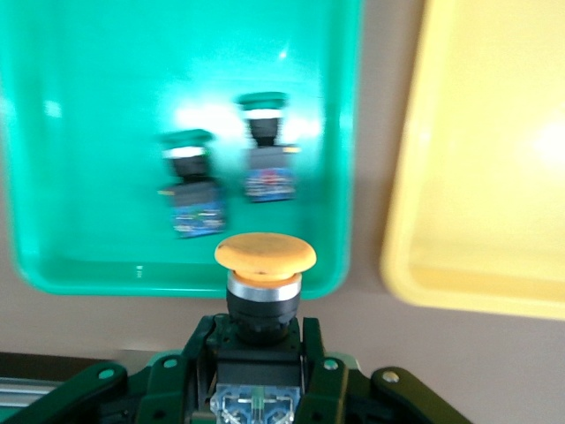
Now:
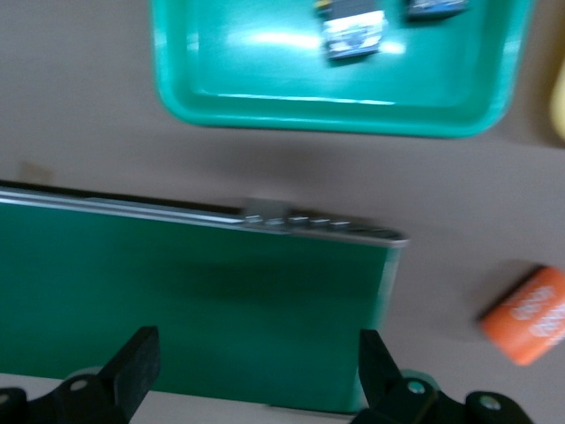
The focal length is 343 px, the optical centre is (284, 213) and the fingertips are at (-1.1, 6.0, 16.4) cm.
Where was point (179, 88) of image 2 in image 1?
[45, 262]
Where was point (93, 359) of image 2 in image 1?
out of view
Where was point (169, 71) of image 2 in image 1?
[34, 249]
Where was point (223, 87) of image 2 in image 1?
[92, 252]
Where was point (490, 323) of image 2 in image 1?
out of view
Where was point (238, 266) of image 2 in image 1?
out of view
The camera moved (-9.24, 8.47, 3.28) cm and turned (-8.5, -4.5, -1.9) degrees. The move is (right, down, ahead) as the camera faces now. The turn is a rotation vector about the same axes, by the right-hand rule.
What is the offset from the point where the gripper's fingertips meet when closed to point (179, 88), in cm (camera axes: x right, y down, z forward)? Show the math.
Match in image 1: (45, 262)
Lens distortion: small
Without the rotation = (45, 262) rotated by (8.5, 4.5, 1.9) degrees = (84, 203)
Parallax in y = 203 - 88 = 115 px
Pixels from centre = 203 - 213 = -10 px
Depth = (focal length · move down - pixels from centre · move ahead) / parallax = (343 · 8.47 - (-10) · 3.28) / 115 = (2905.21 - (-32.8)) / 115 = 2938.01 / 115 = 25.5 cm
Right of the camera = (x - centre x) · depth / focal length = (179 - 284) · 25.5 / 343 = -7.8 cm
Down from the camera = (y - centre y) · depth / focal length = (88 - 213) · 25.5 / 343 = -9.3 cm
Offset = (right, down, depth) - fingertips = (-7.8, -9.3, 25.5) - (-1.1, 6.0, 16.4) = (-6.7, -15.3, 9.1) cm
Between the fingers? no
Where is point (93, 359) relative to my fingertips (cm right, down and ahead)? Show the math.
Match in image 1: out of view, so can't triangulate
Depth by eye ≈ 26.4 cm
Right of the camera ≈ -14.9 cm
Down from the camera ≈ 11.3 cm
Offset = (right, down, depth) - fingertips = (-14.9, 11.3, 26.4) - (-1.1, 6.0, 16.4) = (-13.8, 5.3, 10.0) cm
Between the fingers? no
